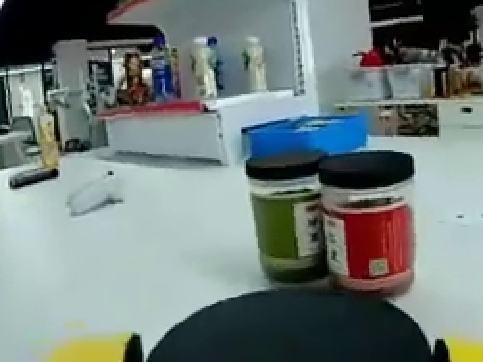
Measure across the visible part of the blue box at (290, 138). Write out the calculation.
Actual size ≈ 31.4 cm
Edges: (248, 142), (366, 131)
Size in the image = √((366 - 248)² + (142 - 131)²) = 119 px
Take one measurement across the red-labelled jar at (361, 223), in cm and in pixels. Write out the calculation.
Actual size ≈ 7.4 cm
Edges: (326, 223), (412, 223)
Size in the image = 412 - 326 = 86 px
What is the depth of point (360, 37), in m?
3.49
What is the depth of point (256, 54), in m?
1.22
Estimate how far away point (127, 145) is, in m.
1.38
